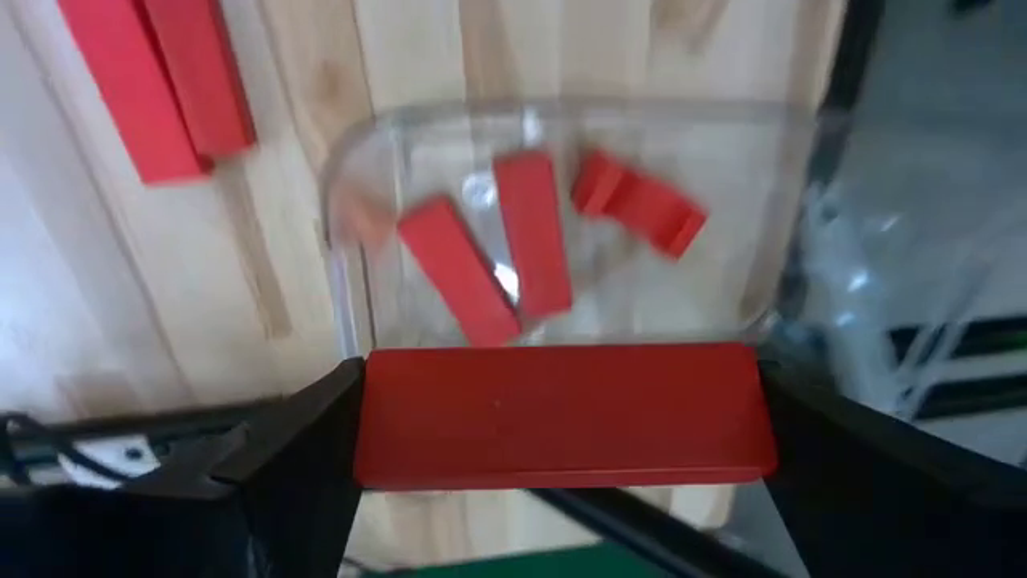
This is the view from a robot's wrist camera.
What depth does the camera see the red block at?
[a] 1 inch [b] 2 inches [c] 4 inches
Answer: c
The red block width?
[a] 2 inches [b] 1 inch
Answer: b
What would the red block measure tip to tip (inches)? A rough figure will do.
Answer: 3 inches
